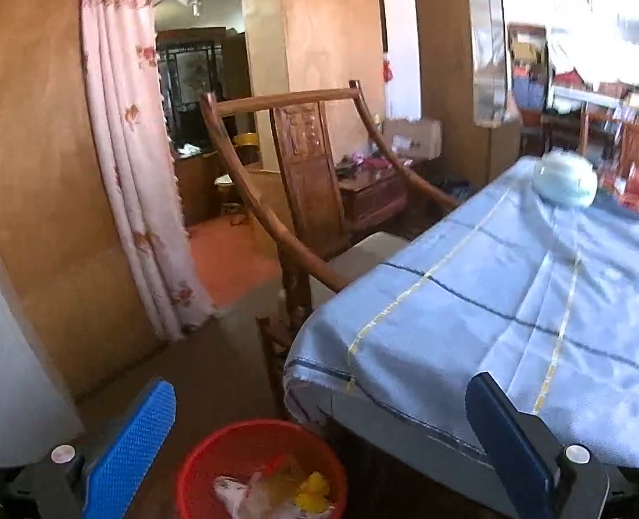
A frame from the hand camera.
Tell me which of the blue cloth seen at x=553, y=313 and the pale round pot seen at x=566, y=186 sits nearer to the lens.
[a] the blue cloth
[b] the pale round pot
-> a
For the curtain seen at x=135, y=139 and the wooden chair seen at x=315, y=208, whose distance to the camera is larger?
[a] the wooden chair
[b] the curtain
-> b
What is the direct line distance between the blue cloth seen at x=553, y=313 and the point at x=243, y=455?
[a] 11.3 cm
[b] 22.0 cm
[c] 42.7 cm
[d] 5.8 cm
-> c
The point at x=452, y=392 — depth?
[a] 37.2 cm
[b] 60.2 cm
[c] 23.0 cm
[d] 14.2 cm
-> c
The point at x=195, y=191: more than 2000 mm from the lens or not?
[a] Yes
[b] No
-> a
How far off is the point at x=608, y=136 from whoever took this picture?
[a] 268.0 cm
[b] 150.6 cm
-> a
